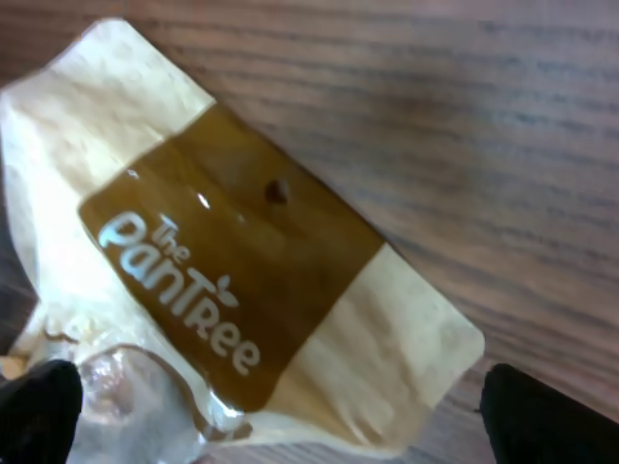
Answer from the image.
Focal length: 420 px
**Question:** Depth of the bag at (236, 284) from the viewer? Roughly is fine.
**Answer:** 121 mm.

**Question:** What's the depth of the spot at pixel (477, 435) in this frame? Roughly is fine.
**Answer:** 136 mm.

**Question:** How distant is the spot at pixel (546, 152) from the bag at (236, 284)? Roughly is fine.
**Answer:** 93 mm.

